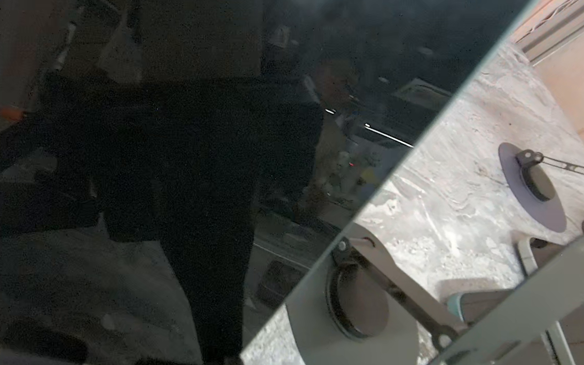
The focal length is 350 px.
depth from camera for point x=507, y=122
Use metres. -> Approximately 0.420 m.
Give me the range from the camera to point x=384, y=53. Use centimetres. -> Approximately 5.0 cm.
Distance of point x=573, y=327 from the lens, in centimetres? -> Approximately 28.3 cm.
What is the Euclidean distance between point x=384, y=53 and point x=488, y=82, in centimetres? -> Approximately 45.3 cm.
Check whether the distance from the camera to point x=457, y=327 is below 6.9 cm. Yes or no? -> No.
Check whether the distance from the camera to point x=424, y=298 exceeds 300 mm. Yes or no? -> No.
